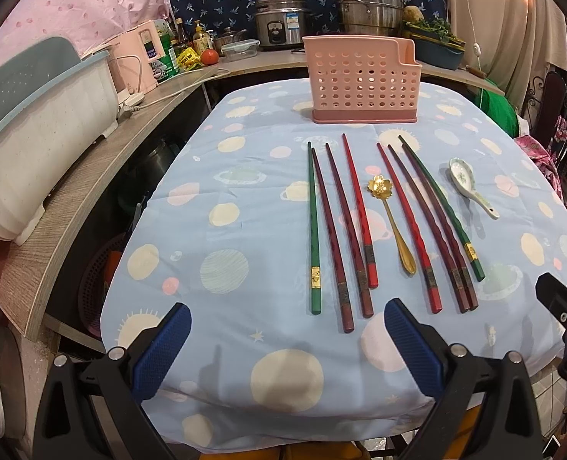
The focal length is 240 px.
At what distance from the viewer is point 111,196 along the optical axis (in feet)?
1.90

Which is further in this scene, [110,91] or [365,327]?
[110,91]

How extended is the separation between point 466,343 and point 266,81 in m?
0.78

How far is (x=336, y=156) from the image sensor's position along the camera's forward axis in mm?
291

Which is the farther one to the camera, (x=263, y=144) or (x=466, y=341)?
(x=263, y=144)

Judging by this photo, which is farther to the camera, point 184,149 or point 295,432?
point 184,149

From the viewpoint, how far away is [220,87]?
709 millimetres

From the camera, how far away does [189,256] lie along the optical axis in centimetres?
22.5

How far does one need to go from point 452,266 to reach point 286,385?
0.17 m

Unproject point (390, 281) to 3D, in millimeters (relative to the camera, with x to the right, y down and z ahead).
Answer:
(88, 42, 177)

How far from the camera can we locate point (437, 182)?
9.41 inches

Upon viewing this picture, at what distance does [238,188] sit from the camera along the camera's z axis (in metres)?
0.28

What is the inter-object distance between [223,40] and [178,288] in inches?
45.26

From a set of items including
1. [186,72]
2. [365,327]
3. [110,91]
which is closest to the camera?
[365,327]

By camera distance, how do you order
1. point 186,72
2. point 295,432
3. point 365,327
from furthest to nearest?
point 186,72, point 365,327, point 295,432

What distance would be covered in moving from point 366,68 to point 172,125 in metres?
0.58

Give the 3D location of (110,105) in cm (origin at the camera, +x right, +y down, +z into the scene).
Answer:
(-34.7, -25.0, 32.9)

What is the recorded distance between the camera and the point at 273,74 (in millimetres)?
613

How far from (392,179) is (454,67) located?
2.724 feet

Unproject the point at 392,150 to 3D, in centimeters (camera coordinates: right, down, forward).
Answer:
(14.7, -10.8, 28.3)

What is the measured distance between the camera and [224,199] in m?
0.27

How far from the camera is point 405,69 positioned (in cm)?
26.1
